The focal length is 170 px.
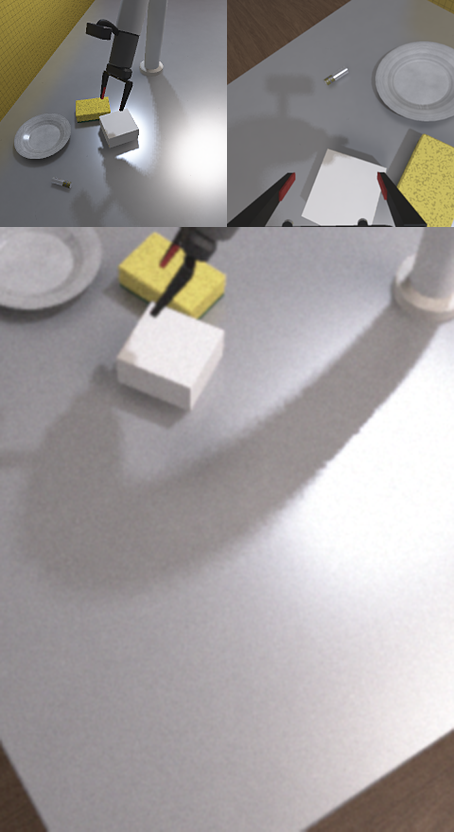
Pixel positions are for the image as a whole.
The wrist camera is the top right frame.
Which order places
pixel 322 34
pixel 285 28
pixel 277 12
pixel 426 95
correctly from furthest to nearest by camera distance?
1. pixel 277 12
2. pixel 285 28
3. pixel 322 34
4. pixel 426 95

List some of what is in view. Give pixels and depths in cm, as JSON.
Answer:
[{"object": "box", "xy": [343, 191], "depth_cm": 21.5}, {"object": "battery", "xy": [336, 75], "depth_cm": 33.1}, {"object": "plate", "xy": [425, 81], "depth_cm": 29.0}, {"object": "sponge", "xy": [435, 180], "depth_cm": 20.2}]

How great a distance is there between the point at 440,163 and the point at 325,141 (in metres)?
0.18

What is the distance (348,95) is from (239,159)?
23.0 cm

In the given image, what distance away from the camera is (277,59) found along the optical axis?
15.96 inches

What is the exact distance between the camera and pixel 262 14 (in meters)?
1.86

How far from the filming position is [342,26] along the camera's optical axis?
15.73 inches

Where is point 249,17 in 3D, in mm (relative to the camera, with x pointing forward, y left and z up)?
(1897, 972, 1029)

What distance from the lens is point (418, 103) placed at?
0.911 ft

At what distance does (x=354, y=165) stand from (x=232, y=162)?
0.24 m

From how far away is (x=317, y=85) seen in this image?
349 millimetres

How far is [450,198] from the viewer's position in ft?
0.63

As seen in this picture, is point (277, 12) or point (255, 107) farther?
point (277, 12)

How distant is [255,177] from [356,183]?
186 mm

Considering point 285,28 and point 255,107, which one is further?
point 285,28

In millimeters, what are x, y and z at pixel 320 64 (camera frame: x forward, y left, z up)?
(369, 42, 106)

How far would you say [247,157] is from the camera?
32.1 centimetres

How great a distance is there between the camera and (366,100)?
1.010 feet
